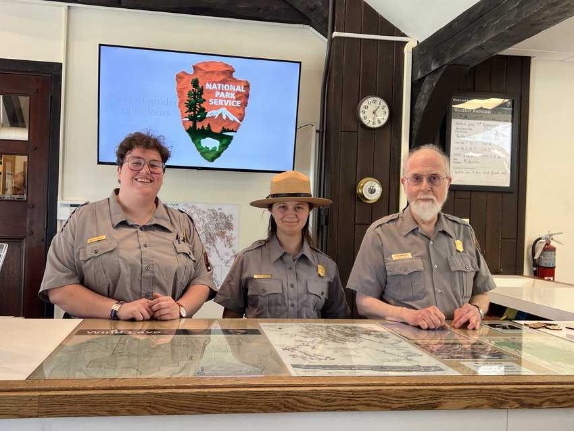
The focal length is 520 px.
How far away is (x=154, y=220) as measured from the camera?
209 cm

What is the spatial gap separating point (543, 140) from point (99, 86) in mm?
3237

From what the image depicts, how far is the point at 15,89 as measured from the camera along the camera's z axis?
3647mm

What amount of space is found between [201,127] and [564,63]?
277 cm

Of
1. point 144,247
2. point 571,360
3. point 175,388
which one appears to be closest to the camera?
point 175,388

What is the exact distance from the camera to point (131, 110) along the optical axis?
3607mm

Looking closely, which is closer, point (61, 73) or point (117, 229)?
point (117, 229)

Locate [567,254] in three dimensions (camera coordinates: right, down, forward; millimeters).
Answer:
(2146, 300, 4013)

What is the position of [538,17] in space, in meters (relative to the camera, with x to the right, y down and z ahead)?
(1.14, -0.90, 2.39)

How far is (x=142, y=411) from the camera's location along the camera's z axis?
1.05 m

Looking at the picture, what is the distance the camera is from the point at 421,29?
3.50m

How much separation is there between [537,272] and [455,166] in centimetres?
100

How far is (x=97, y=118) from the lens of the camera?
3.62 metres

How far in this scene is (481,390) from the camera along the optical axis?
115 cm

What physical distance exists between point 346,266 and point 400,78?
1.37 meters

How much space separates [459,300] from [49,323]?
152 centimetres

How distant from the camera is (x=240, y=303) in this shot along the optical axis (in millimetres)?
2320

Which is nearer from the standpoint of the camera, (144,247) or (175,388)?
(175,388)

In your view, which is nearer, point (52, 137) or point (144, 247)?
point (144, 247)

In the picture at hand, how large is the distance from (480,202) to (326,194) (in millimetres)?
1154

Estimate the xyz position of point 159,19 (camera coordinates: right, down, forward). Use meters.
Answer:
(-0.92, -1.42, 3.80)

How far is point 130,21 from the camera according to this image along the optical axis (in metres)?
3.78

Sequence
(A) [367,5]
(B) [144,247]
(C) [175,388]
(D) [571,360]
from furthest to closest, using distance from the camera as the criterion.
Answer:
(A) [367,5], (B) [144,247], (D) [571,360], (C) [175,388]
